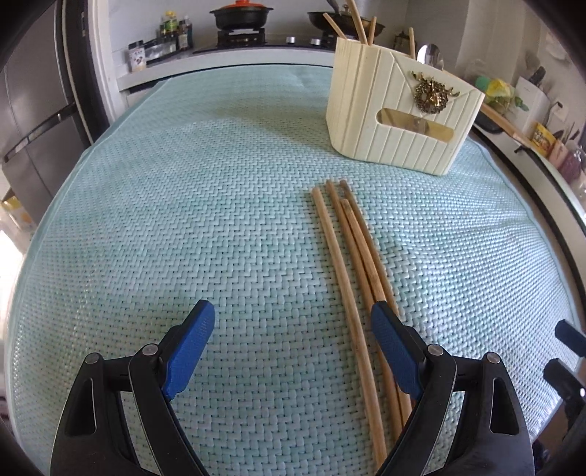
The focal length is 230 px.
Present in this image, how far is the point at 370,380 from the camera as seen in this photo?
0.100 m

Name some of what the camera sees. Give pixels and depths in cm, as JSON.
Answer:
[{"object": "woven mat", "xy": [183, 220], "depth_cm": 16.5}, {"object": "loose chopsticks", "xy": [359, 263], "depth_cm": 14.6}]

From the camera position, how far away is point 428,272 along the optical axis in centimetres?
14.6

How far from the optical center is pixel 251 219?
168 mm

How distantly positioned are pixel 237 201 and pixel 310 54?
60.9 centimetres

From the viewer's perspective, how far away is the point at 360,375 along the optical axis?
0.349 feet

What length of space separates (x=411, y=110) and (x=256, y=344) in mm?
231

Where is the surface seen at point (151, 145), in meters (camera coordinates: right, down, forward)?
(-0.182, -0.125, 0.233)

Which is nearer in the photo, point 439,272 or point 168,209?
point 439,272

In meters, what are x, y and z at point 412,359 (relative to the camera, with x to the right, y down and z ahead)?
(0.045, 0.043, 0.067)

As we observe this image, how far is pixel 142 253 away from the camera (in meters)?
0.145

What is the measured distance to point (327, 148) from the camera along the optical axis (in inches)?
9.35

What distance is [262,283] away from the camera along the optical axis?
139 mm

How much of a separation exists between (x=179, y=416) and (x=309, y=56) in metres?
0.768

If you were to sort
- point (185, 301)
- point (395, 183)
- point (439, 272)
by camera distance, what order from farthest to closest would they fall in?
point (395, 183) → point (439, 272) → point (185, 301)

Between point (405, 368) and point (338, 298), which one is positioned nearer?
point (405, 368)

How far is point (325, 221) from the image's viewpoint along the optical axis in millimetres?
167

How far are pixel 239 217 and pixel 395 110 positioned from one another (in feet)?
0.570
